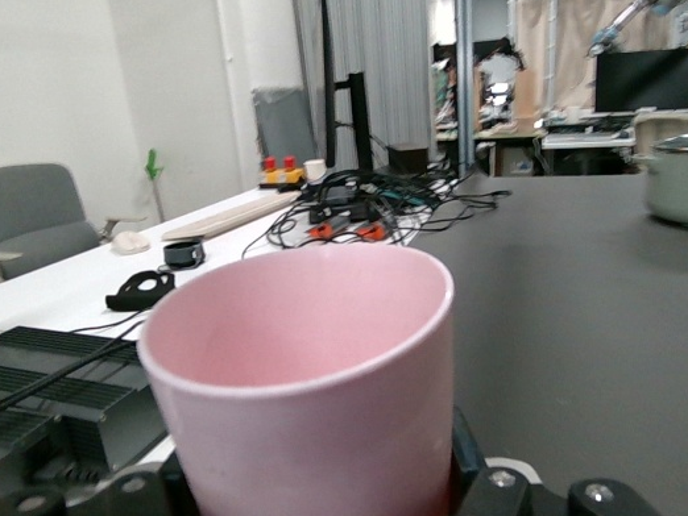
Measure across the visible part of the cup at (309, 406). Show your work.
Actual size ~ 5.3 cm
Edges: (158, 406), (452, 406)
Size in pixels = 452 - 158 = 294 px
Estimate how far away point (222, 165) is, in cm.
256.2
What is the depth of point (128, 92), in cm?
259.8
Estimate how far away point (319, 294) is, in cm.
13.7
